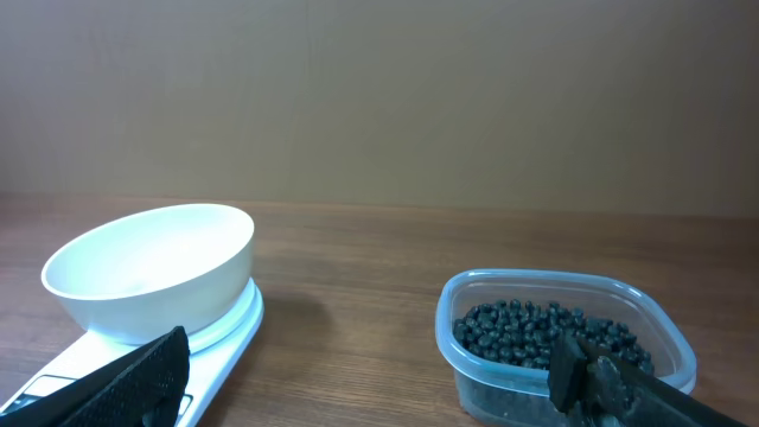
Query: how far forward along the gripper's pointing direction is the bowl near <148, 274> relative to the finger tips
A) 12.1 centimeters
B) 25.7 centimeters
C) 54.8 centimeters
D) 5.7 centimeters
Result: B
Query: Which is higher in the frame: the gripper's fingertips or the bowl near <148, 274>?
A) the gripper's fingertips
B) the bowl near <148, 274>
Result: B
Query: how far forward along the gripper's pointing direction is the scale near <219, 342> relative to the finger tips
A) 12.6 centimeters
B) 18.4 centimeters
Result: B
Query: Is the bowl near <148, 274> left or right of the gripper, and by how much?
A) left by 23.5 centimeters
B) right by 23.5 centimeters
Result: A
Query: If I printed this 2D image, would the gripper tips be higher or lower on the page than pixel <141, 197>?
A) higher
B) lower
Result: B
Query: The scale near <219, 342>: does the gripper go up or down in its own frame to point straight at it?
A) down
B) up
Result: A
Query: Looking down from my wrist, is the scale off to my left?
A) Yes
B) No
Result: A
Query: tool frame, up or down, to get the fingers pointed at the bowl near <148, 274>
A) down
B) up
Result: A
